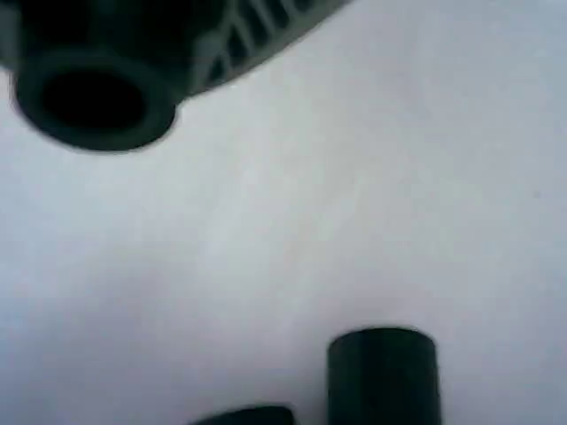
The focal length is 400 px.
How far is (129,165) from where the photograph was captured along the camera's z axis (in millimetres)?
174

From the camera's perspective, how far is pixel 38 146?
171mm

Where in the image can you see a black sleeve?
(93,102)
